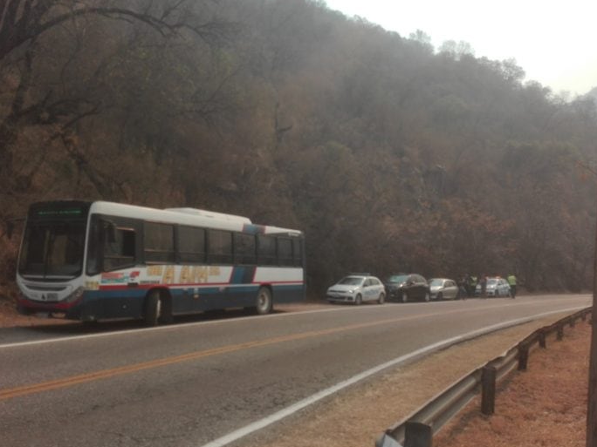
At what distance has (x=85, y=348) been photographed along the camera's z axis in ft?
40.4

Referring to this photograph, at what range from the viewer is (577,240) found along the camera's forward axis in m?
70.8

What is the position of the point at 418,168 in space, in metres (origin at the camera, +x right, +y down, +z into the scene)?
(13.25, -6.08, 72.88)

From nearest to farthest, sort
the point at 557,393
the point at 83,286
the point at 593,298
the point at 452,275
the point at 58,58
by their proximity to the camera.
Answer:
the point at 593,298, the point at 557,393, the point at 83,286, the point at 58,58, the point at 452,275

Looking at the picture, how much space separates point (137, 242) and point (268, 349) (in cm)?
481

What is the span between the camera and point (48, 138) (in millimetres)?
24567

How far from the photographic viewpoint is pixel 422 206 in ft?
194

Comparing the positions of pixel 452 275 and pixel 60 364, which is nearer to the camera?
pixel 60 364

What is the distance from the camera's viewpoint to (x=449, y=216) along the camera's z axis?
5700 cm

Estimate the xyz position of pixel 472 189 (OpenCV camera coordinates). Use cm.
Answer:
(2015, -394, 7646)

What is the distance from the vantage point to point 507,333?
734 inches

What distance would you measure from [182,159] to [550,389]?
26.2 metres

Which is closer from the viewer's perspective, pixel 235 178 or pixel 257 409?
pixel 257 409

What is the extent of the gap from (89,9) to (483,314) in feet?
59.9

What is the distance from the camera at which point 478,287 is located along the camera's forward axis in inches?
1935

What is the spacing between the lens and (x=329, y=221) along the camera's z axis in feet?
125

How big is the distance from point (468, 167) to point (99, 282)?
69504 millimetres

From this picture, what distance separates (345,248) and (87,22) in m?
20.5

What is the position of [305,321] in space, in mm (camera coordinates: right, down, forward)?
(219, 2897, 19584)

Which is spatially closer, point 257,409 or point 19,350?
point 257,409

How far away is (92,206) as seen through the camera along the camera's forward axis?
1502 cm

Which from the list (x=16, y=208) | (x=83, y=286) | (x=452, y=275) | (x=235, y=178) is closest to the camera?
(x=83, y=286)

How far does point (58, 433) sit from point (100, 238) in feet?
28.3
